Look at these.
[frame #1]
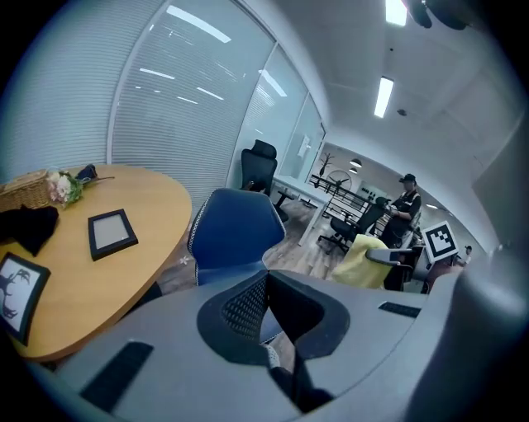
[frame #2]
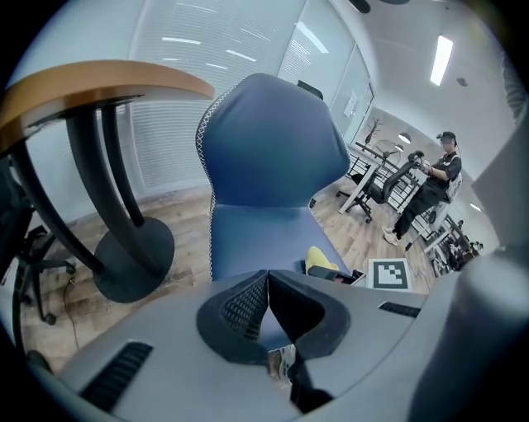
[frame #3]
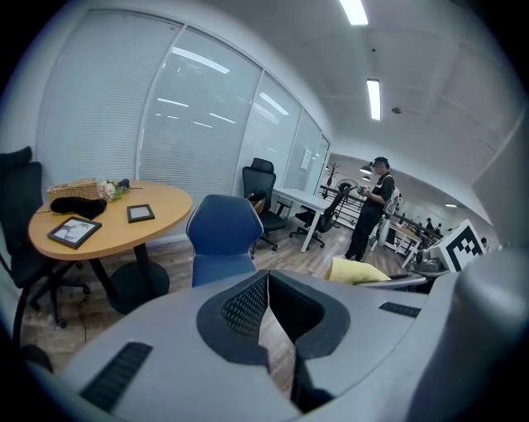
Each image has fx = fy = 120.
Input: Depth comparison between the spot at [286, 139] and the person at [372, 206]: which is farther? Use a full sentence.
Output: Comparing how far the spot at [286, 139] and the person at [372, 206] are from the camera, the farther is the spot at [286, 139].
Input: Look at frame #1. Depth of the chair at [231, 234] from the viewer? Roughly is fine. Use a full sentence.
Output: The range from the camera to the chair at [231, 234] is 51 centimeters.
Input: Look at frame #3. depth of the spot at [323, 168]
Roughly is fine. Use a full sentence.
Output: Along the camera's viewing axis, the spot at [323, 168] is 349 centimeters out.
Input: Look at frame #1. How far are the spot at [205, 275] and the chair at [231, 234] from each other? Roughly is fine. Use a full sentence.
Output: distance from the spot at [205, 275] to the chair at [231, 234] is roughly 24 centimeters
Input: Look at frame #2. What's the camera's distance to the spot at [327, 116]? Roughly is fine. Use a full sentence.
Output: Relative to the camera, the spot at [327, 116] sits at a depth of 31 centimeters.
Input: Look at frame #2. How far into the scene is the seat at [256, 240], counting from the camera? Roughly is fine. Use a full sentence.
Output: The seat at [256, 240] is at a depth of 32 centimeters.
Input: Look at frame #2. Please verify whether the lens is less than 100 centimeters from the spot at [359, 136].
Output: no
